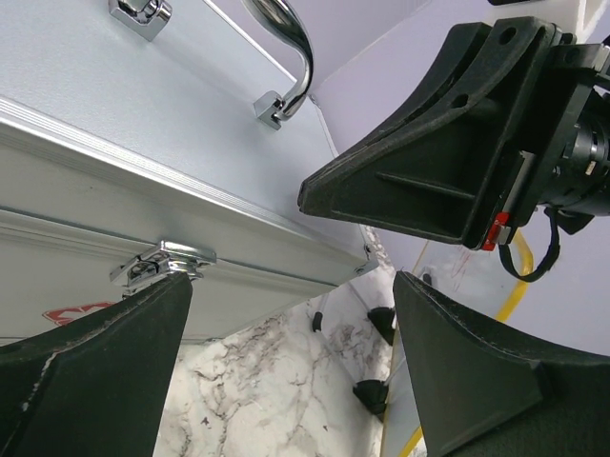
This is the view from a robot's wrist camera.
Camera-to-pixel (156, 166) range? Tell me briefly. Pixel (156, 166) appears at a camera distance of 12.7 cm.
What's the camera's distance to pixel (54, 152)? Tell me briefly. The distance from the camera to pixel (54, 152) is 10.1 cm.
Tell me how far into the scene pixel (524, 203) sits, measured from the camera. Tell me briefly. Pixel (524, 203) sits 17.0 cm from the camera.
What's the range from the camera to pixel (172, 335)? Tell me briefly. The z-distance from the camera to pixel (172, 335) is 13.0 cm.
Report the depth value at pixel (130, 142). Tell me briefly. The estimated depth of pixel (130, 142) from the camera is 12.1 cm.
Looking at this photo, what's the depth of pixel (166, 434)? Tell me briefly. The camera is separated from pixel (166, 434) by 24.7 cm.
